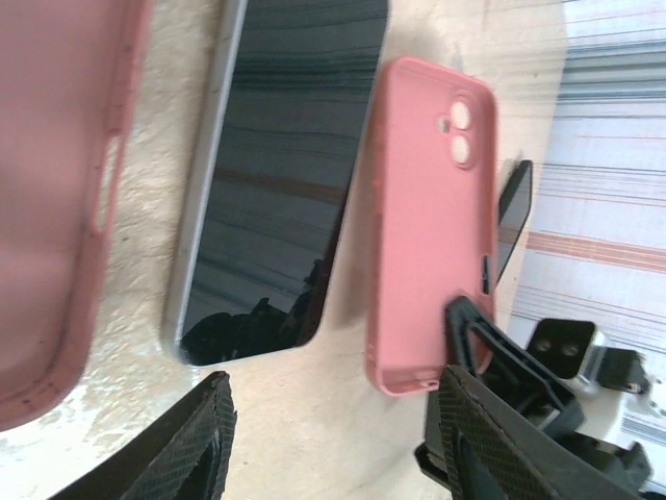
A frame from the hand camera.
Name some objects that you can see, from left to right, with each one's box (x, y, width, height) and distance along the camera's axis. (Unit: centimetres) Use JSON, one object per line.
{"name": "pink phone case", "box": [0, 0, 153, 431], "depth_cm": 8.5}
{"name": "black smartphone", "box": [164, 0, 223, 366], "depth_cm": 13.4}
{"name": "pink phone case", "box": [366, 57, 131, 339], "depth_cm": 19.3}
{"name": "black smartphone", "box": [497, 160, 36, 121], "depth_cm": 41.4}

